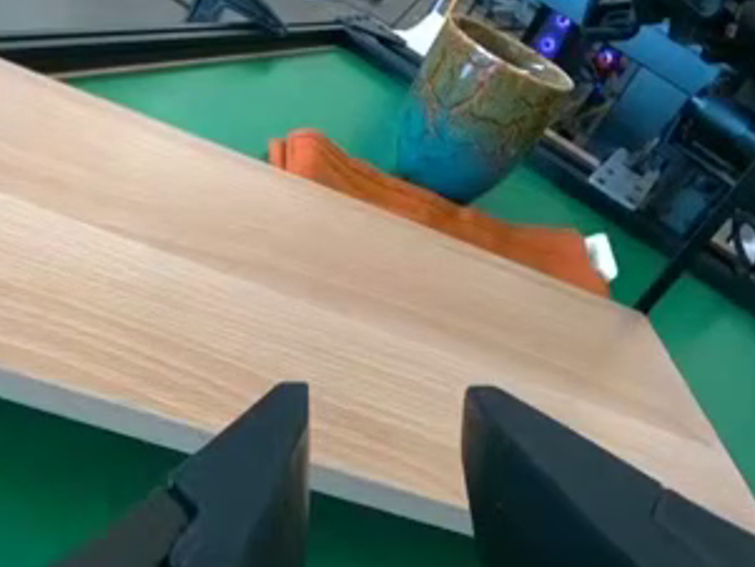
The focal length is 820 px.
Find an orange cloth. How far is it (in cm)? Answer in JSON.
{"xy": [545, 247], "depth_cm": 58.6}
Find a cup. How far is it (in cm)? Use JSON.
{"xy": [490, 91], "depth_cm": 59.0}
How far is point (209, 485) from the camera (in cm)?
7.5
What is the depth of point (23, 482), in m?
0.280
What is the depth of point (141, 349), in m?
0.285
